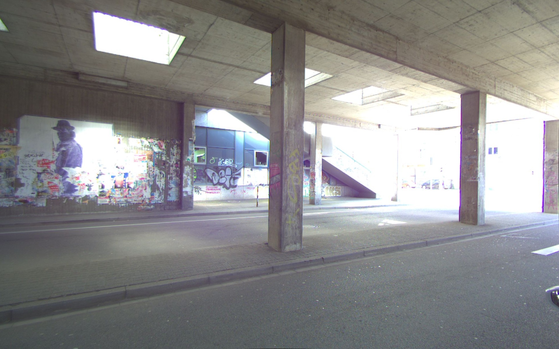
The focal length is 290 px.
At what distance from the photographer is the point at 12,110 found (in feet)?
31.1

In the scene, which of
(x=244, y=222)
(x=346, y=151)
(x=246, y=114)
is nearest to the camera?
(x=244, y=222)

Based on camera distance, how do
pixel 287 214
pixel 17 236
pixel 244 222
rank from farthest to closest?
pixel 244 222 → pixel 17 236 → pixel 287 214

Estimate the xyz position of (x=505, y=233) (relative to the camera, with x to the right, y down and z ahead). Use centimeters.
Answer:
(603, 147, 770)

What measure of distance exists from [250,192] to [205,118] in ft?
16.5

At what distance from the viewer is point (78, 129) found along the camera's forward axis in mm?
10462

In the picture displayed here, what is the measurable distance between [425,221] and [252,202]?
8.49 meters

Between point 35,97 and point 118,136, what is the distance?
2716 mm

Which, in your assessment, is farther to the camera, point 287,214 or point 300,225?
point 300,225

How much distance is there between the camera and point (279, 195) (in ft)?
17.2

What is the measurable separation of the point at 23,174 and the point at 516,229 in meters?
15.7

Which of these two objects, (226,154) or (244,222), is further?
(226,154)

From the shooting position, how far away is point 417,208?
14.5 metres

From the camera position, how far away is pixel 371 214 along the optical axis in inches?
448

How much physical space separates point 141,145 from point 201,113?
529 centimetres

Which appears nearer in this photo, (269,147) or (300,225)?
(269,147)

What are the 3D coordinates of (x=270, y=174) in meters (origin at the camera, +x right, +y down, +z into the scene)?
(-0.22, -0.04, 5.54)

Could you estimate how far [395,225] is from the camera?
817cm

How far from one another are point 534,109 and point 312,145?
9549 millimetres

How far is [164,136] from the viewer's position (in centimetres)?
1200

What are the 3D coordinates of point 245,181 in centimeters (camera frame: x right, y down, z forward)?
(-225, 28, 1771)

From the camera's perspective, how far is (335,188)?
21.6m

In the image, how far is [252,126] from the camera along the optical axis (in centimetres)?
1613
